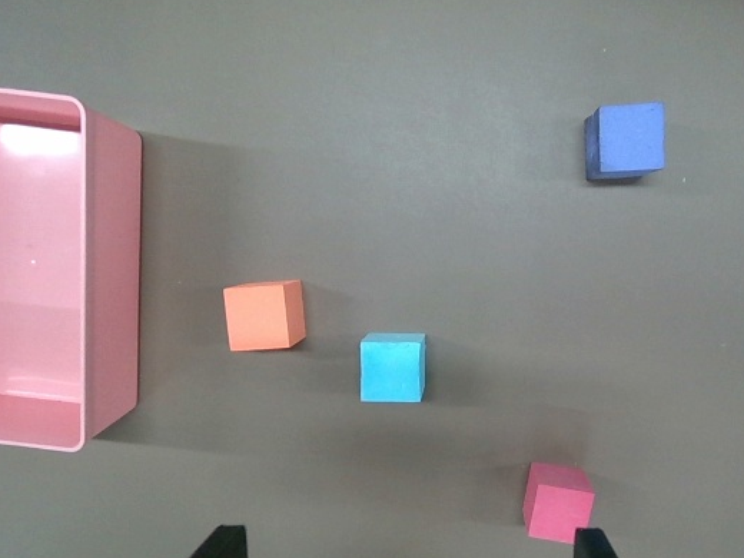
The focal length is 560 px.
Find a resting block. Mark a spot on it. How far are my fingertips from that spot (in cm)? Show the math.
Where the fingertips would meet: pixel (413, 540), depth ≈ 16.4 cm
Resting block: pixel (560, 500), depth ≈ 55.6 cm
Ahead = object depth - fingertip depth = 55.6 - 16.4 = 39.2 cm
Right of the fingertips ≈ 12.3 cm
Down from the fingertips ≈ 10.8 cm
Distance = √(ahead² + right² + down²) = √(39.2² + 12.3² + 10.8²) = 42.5 cm
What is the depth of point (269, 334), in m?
0.540
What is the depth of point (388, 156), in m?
0.568
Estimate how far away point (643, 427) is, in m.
0.609
